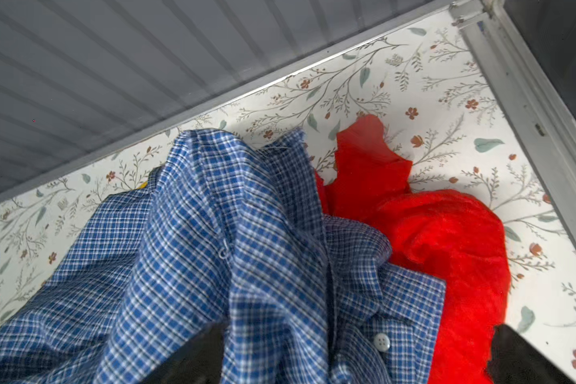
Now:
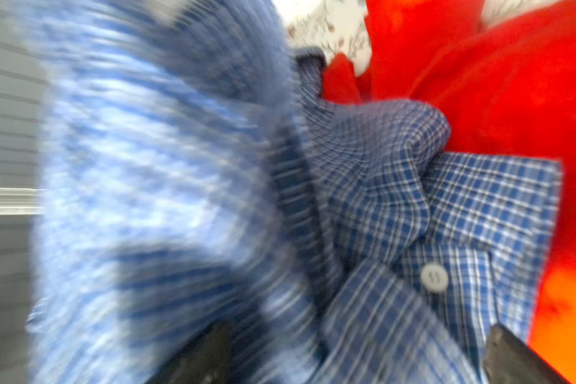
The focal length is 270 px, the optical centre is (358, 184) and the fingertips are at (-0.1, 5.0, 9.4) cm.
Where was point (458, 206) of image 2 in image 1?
[397, 298]
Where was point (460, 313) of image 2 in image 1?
[394, 365]
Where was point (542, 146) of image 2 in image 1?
[436, 269]
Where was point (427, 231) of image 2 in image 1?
[379, 312]
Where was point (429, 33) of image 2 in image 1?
[377, 180]
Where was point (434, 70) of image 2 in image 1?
[382, 209]
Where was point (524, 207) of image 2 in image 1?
[430, 301]
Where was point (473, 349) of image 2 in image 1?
out of view
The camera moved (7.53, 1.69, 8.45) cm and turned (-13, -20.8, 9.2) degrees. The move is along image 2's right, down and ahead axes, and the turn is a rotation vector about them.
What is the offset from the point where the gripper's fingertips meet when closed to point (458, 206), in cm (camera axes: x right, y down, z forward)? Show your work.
In image 1: (397, 298)
Lens distortion: small
Without the rotation = (397, 298) rotated by (13, 20.8, -9.2) degrees = (516, 225)
Parallax in x = 516 - 458 = 58 px
Pixels from centre = 516 - 358 = 158 px
Depth = (focal length * move right - pixels from centre * move ahead) / parallax = (270 * 7.53 - 158 * 8.45) / 58 = (2033.1 - 1335.1) / 58 = 698 / 58 = 12.0 cm
Right of the camera = (x - centre x) * depth / focal length = (458 - 358) * 12.0 / 270 = 4.4 cm
Down from the camera = (y - centre y) * depth / focal length = (206 - 184) * 12.0 / 270 = 1.0 cm
Offset = (right, down, depth) - fingertips = (4.4, 1.0, 12.0) - (-0.1, 5.0, 9.4) = (4.5, -4.0, 2.6) cm
Between the fingers? no
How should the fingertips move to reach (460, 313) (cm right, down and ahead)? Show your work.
In image 1: (394, 365)
Lens distortion: small
Without the rotation = (394, 365) rotated by (13, 20.8, -9.2) degrees = (518, 288)
Parallax in x = 518 - 460 = 58 px
Pixels from centre = 518 - 358 = 160 px
Depth = (focal length * move right - pixels from centre * move ahead) / parallax = (270 * 7.53 - 160 * 8.45) / 58 = (2033.1 - 1352) / 58 = 681.1 / 58 = 11.7 cm
Right of the camera: about 4.4 cm
Down from the camera: about 5.2 cm
Offset = (right, down, depth) - fingertips = (4.4, 5.2, 11.7) - (-0.1, 5.0, 9.4) = (4.5, 0.2, 2.3) cm
Between the fingers? no
